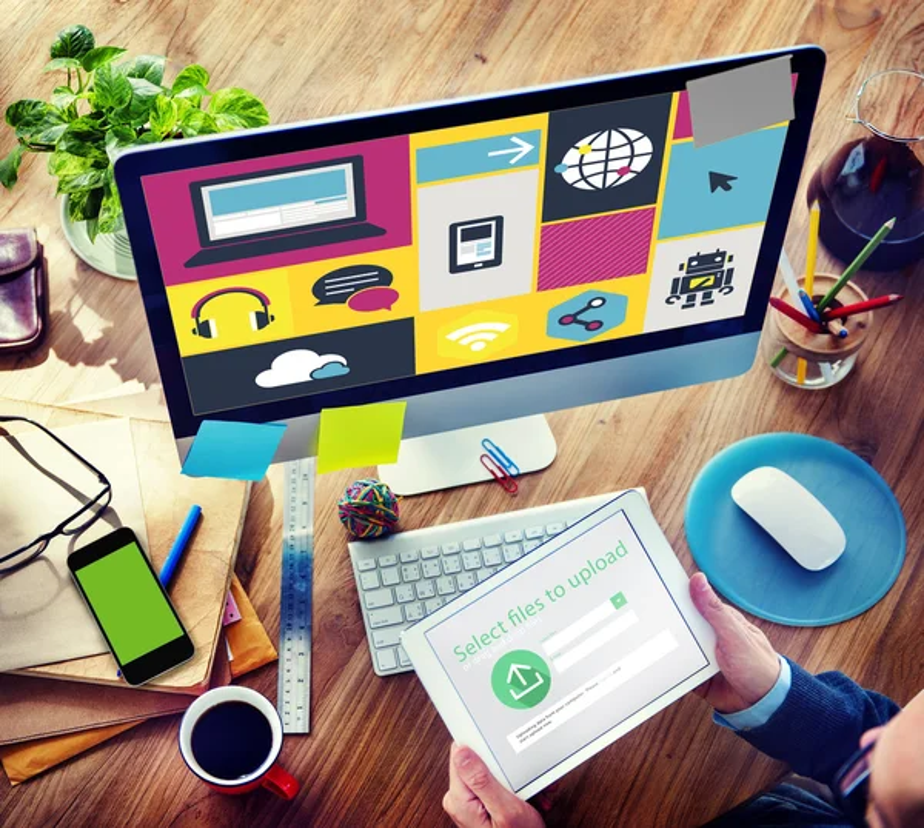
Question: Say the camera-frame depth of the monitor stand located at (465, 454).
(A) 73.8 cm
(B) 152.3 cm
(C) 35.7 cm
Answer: B

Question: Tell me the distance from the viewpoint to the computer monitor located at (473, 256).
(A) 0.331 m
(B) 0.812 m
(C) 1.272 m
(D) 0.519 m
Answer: C

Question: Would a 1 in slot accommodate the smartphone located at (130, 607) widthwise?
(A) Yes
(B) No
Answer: B

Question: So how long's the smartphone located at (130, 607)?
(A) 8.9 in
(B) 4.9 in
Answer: B

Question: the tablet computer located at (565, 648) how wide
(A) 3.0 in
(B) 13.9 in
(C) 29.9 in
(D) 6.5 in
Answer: D

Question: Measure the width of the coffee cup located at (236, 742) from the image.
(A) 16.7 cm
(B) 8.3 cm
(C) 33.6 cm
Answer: B

